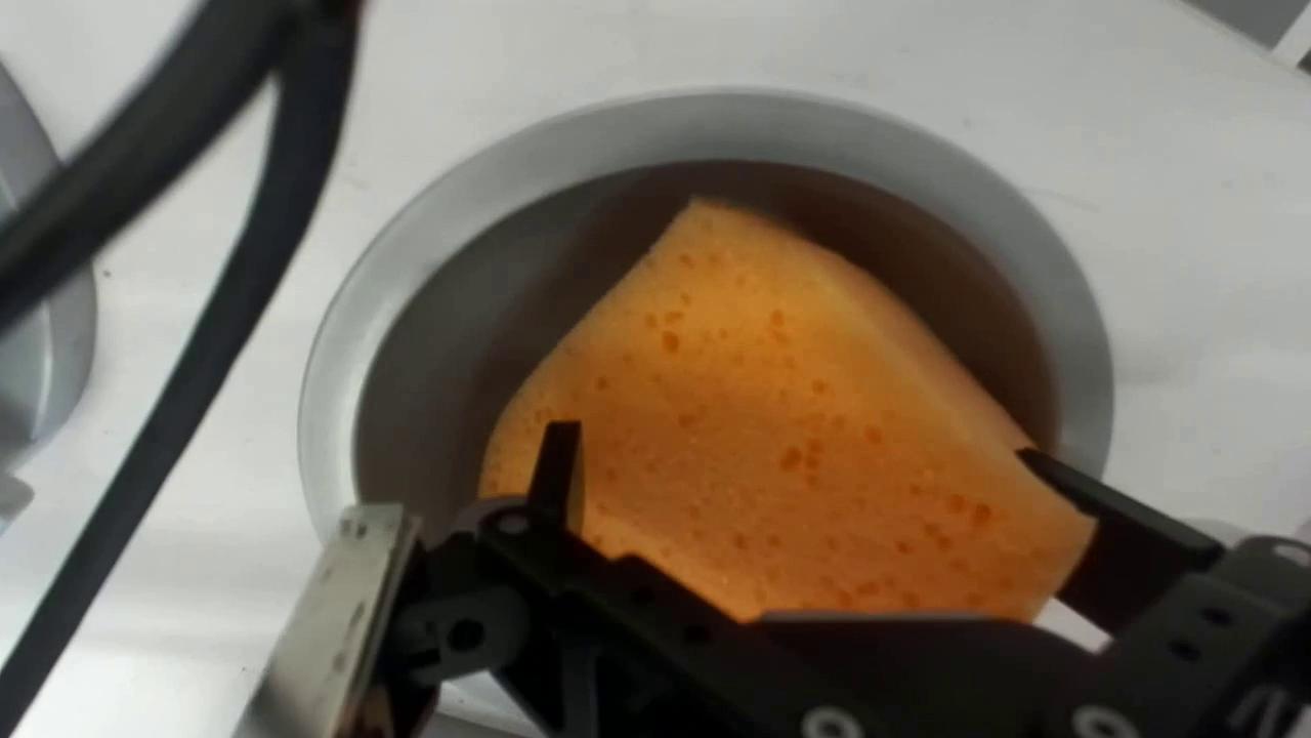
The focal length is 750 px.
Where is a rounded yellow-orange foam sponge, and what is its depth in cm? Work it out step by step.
Position in the image: (807, 475)
Edges: (570, 332), (1070, 571)
Span in the image = √((1070 - 570)² + (571 - 332)²) = 554 px
Physical span ≈ 10.0 cm
Depth = focal length × physical span / span in the image = 750 × 10.0 / 554 = 13.5 cm
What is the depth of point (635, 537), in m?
0.148
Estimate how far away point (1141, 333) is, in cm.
14.1
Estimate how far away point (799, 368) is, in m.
0.134
